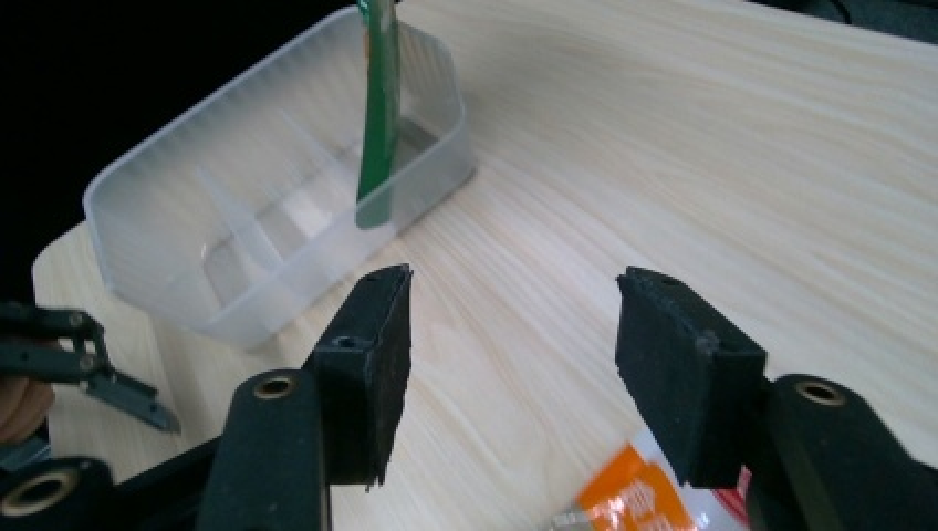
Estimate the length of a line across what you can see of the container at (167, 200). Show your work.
Real size ≈ 23.5 cm
Edges: (123, 297), (451, 67)
Size in the image = √((451 - 123)² + (297 - 67)²) = 401 px
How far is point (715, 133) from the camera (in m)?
0.315
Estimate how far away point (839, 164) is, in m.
0.276
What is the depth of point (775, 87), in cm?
32.3
